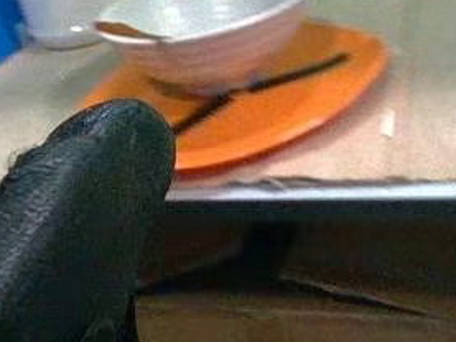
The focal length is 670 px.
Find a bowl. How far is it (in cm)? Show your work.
Location: (226, 41)
Endpoints: (122, 54), (306, 4)
Size in pixels = sqrt((306 - 122)^2 + (54 - 4)^2) = 191 px
Actual size ≈ 12.8 cm
Depth = focal length * actual size / size in pixels = 670 * 12.8 / 191 = 44.9 cm
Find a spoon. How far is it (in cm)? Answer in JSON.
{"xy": [119, 28], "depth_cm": 47.4}
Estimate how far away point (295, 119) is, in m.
0.43
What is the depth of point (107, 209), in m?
0.08
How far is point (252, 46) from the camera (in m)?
0.45
